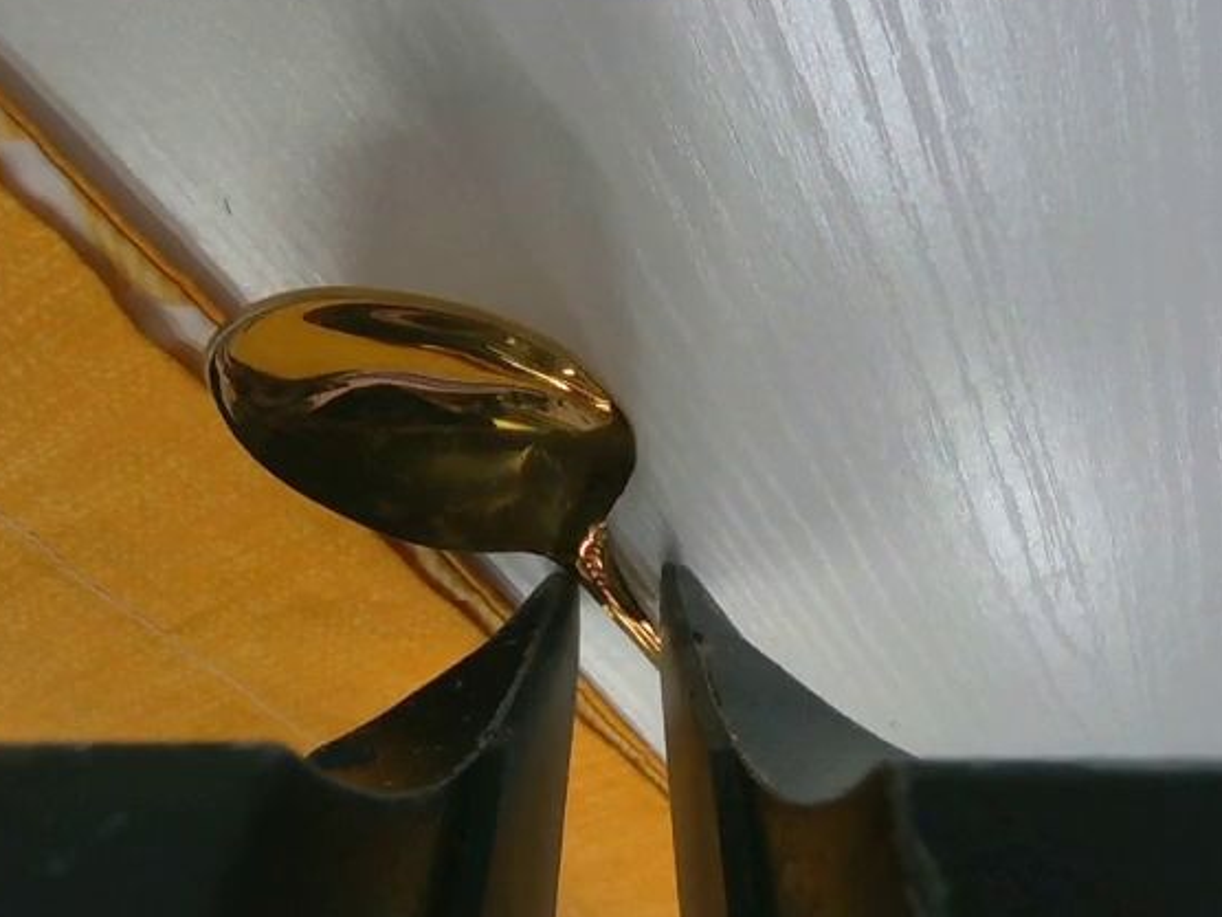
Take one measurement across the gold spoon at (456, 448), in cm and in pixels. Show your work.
Real size ~ 3.4 cm
Edges: (413, 543), (513, 325)
Size in pixels = sqrt((513 - 413)**2 + (543 - 325)**2) = 240 px
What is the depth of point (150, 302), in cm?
10.9
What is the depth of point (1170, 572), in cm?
15.5
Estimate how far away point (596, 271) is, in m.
0.112
